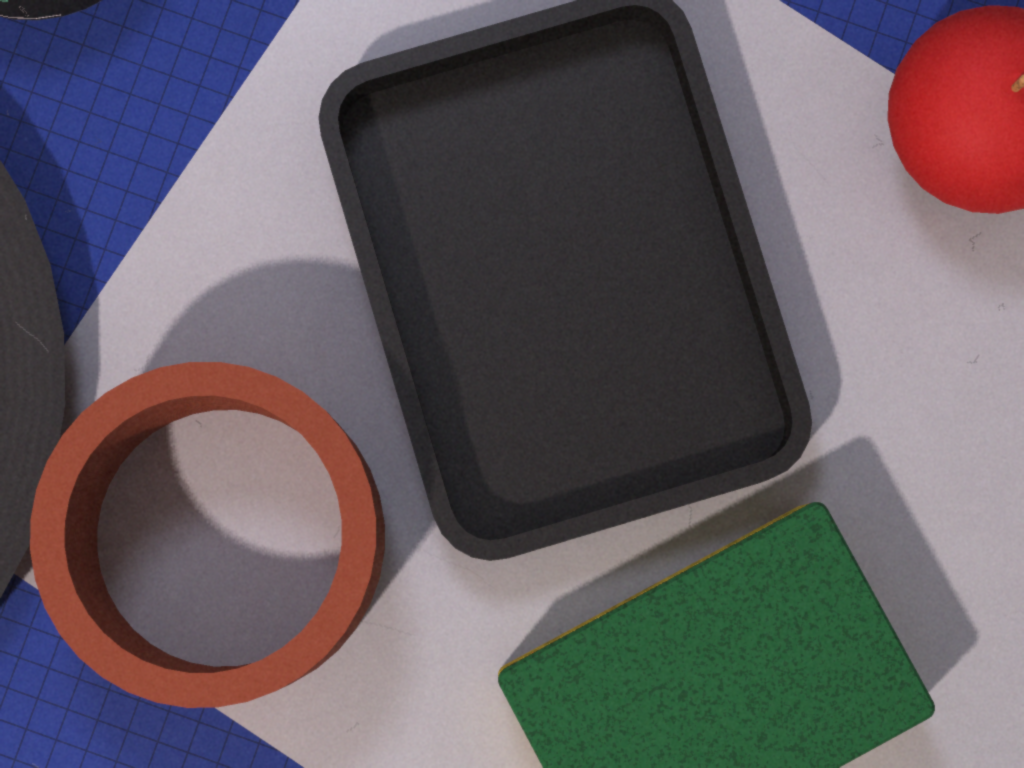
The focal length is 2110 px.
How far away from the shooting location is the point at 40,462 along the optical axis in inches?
24.02

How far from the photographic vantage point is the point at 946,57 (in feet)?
1.937

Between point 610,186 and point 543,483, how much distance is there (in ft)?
0.300

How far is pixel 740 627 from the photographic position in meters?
0.593

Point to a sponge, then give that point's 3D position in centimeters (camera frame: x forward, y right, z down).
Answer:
[727, 664], at (59.2, 6.1, 7.9)

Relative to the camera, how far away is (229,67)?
63.8cm

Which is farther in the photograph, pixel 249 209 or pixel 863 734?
pixel 249 209

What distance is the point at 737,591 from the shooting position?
0.594 metres

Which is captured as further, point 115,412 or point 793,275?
point 793,275

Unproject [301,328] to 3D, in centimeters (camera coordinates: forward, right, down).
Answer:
(63.1, -6.3, -1.7)

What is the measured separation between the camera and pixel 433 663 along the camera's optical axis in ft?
2.039

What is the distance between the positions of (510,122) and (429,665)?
0.164 m

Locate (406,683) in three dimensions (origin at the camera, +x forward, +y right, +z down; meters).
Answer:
(0.621, -0.031, 0.088)

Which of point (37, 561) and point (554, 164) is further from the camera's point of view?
point (554, 164)

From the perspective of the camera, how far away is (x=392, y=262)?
0.630 metres

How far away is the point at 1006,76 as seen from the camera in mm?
584

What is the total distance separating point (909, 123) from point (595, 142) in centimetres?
9.5

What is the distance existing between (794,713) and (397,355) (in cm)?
15.2
